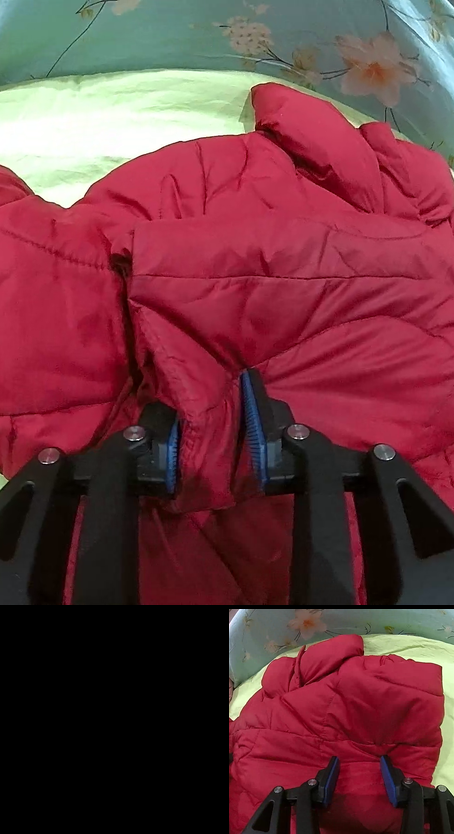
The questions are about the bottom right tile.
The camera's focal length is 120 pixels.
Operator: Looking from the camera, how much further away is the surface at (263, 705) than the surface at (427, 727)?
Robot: Approximately 76 millimetres
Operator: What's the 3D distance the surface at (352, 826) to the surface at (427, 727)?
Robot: Approximately 107 millimetres
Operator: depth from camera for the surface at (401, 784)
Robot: Approximately 65 millimetres
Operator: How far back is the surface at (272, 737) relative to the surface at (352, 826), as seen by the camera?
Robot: Approximately 63 millimetres
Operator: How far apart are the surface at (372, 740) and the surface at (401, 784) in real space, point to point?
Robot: Approximately 54 millimetres
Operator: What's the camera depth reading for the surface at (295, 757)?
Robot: Approximately 121 millimetres
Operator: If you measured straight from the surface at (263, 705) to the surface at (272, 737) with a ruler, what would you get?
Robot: Approximately 69 millimetres
